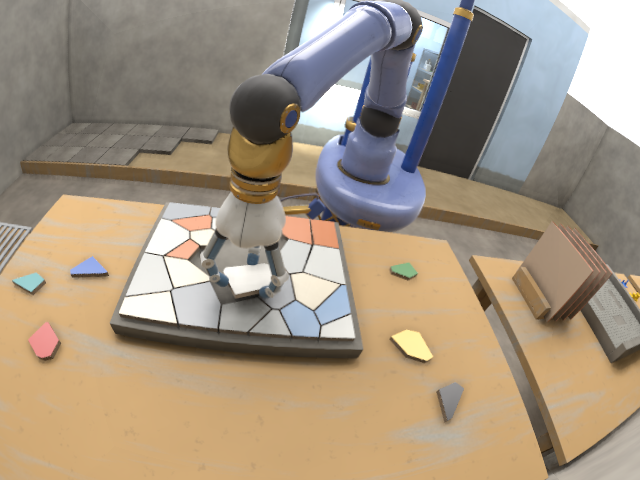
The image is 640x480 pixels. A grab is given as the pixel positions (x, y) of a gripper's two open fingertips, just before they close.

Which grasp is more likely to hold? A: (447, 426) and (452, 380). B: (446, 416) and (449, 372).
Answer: A

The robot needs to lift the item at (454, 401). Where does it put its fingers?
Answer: [[430, 390], [460, 409]]

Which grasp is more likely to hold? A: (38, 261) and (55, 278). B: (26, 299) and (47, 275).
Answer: B

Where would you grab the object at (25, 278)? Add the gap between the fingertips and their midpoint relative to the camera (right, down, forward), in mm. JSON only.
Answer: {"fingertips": [[19, 293], [38, 271]], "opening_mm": 62, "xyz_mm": [-545, 79, 382]}

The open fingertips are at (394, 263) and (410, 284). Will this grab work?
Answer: Yes

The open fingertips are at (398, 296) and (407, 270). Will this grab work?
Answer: No

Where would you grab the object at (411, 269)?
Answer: [[395, 264], [411, 283]]

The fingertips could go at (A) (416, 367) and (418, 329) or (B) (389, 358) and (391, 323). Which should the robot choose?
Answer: A

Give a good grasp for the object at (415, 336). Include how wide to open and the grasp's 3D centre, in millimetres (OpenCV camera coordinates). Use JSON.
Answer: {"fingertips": [[396, 356], [420, 329]], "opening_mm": 86, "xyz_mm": [158, 181, 502]}

